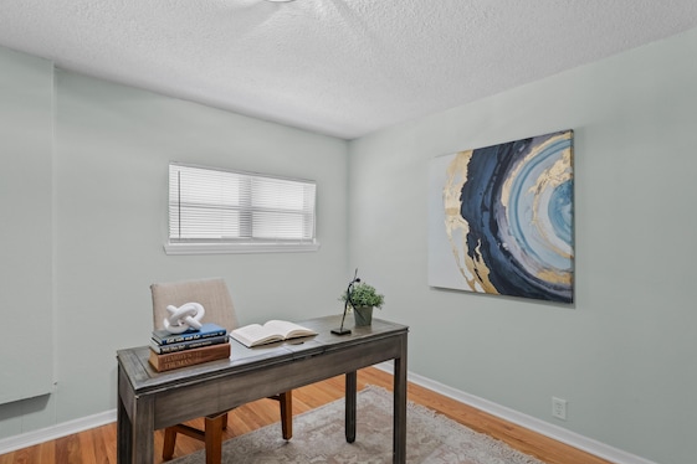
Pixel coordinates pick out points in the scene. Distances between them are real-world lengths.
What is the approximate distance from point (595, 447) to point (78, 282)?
11.6 feet

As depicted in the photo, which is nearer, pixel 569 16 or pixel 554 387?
pixel 569 16

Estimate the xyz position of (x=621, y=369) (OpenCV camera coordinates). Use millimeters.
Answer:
(1627, 820, 2090)

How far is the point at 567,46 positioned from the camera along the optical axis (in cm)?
208

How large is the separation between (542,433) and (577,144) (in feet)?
6.39

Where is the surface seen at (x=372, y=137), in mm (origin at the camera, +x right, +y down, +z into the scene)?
(248, -999, 3760)

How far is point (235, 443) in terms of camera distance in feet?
7.18

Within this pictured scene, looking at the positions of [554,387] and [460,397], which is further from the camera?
[460,397]

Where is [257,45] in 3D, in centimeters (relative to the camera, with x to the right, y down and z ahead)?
(-53, -108, 207)

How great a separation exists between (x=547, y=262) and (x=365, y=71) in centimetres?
176

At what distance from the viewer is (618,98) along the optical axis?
7.11 ft

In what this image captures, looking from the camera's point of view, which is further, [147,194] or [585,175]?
[147,194]

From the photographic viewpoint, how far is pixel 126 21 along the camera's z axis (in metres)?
1.85

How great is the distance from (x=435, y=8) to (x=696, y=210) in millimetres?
1715

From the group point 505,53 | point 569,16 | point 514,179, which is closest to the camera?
point 569,16

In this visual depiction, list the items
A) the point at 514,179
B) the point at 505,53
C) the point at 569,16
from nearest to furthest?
the point at 569,16
the point at 505,53
the point at 514,179

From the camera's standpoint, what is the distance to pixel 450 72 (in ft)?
7.82

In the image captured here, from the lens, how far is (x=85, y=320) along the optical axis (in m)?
2.40

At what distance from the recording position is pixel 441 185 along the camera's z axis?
3041 mm

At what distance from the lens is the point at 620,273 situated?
2.12 metres

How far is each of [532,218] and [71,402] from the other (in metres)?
3.39

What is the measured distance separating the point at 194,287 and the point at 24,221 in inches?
43.6

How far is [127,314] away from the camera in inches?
101
